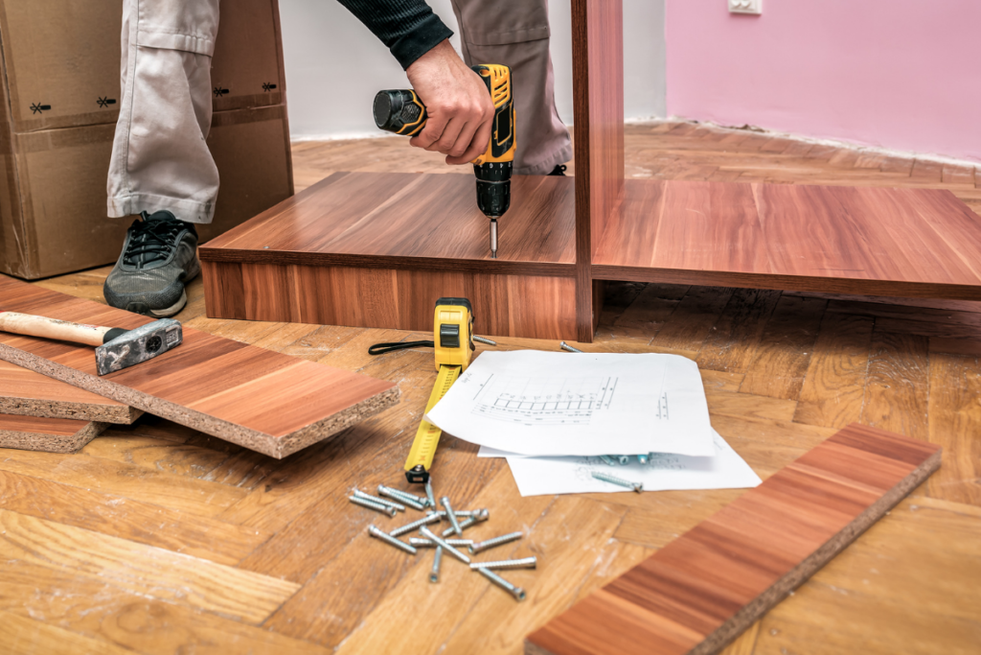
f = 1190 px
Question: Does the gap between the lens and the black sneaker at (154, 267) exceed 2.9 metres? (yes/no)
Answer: no

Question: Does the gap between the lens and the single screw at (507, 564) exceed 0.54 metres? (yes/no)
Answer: yes

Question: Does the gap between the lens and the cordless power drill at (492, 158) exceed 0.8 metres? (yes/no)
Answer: yes

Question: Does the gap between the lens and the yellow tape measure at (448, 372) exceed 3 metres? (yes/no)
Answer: no

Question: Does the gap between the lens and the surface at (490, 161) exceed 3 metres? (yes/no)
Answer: no

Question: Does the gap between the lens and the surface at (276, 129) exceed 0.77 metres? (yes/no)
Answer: yes

